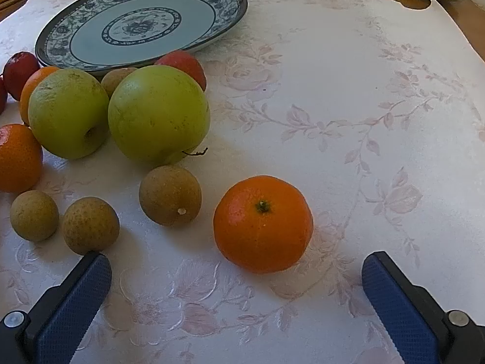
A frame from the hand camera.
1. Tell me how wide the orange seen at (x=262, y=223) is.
3 cm
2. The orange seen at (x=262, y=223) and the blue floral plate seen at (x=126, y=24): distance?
22 cm
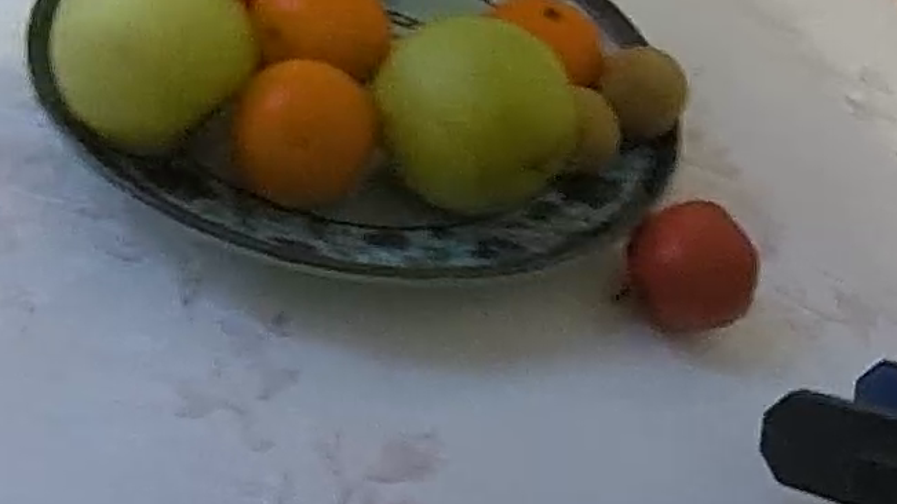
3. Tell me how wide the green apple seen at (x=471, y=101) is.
4 cm
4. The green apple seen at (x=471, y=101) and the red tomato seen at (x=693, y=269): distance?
6 cm
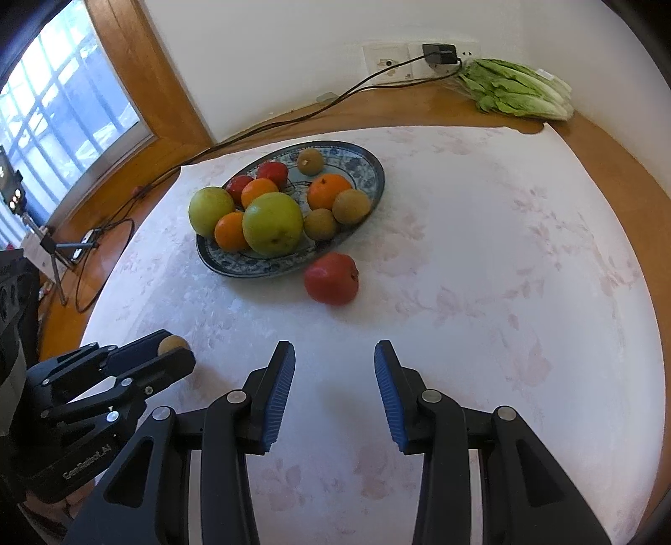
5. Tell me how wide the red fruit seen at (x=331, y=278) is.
3 cm
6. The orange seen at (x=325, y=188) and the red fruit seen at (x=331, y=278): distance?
7 cm
